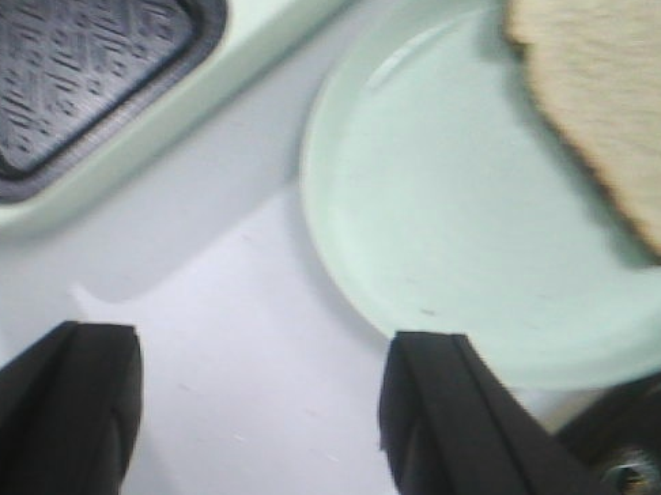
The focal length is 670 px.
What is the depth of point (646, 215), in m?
0.255
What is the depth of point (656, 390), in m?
0.247
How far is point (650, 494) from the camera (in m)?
0.241
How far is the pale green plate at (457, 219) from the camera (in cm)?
27.5
